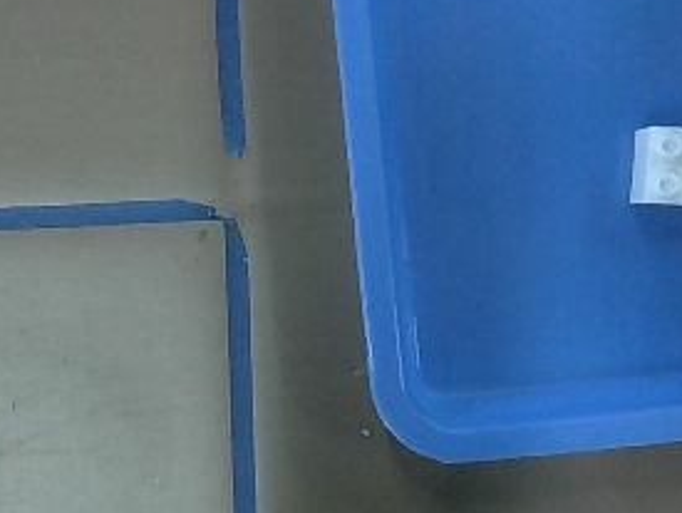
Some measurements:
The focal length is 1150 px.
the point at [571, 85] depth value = 51.7 centimeters
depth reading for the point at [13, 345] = 50.1 centimeters
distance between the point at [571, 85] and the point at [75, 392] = 25.7 centimeters
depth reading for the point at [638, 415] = 49.3 centimeters
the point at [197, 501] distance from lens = 50.9 centimeters
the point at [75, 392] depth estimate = 50.4 centimeters
